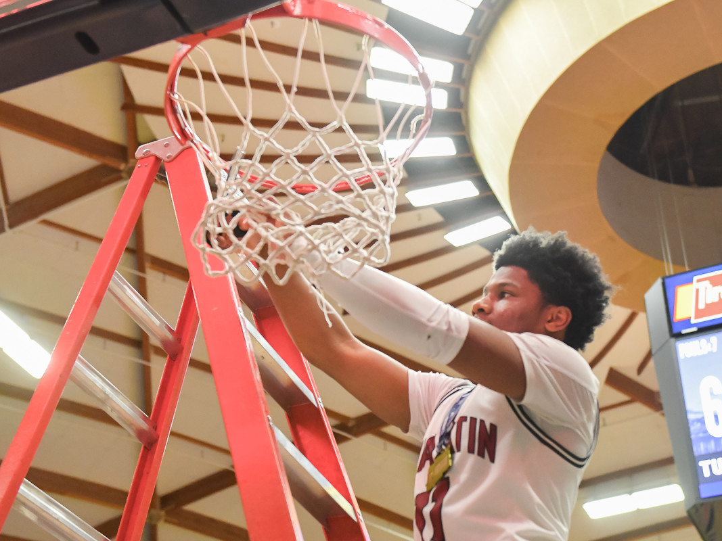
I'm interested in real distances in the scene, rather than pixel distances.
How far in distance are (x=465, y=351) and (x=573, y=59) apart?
4.47m

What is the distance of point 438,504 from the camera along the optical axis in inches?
89.1

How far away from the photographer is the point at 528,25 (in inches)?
246

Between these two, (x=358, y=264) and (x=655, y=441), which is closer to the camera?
(x=358, y=264)

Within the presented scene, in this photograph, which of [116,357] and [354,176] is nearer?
[354,176]

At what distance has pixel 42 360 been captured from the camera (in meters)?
9.22

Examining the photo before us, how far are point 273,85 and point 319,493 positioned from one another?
4.86 metres

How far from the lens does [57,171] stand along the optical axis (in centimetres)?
785

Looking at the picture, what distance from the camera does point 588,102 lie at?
20.6 feet

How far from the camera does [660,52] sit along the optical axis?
585cm

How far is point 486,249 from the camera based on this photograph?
8.40m

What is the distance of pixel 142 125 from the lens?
769cm

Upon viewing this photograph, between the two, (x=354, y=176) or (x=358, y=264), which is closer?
(x=358, y=264)

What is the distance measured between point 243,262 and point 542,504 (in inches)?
40.7

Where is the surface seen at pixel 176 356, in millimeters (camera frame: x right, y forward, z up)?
(-693, 3072, -322)

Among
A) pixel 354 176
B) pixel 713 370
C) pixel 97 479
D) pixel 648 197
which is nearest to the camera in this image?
pixel 354 176

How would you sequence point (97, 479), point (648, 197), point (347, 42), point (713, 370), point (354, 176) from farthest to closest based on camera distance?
point (97, 479), point (648, 197), point (347, 42), point (713, 370), point (354, 176)

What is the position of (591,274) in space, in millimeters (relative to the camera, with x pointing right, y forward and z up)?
(811, 2895, -15)

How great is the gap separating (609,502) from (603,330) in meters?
3.84

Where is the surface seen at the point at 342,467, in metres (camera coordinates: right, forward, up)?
(-0.06, 2.74, -0.66)

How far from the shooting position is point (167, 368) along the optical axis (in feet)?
9.94

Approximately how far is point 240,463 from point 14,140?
20.4ft

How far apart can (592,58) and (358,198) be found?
4.08m
